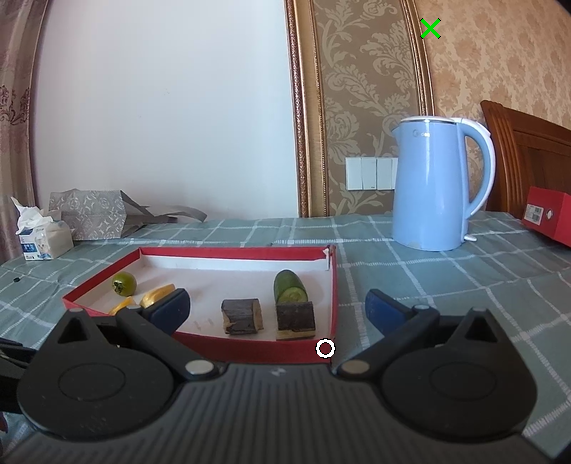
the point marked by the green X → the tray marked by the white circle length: 97 cm
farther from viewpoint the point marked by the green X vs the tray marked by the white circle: the point marked by the green X
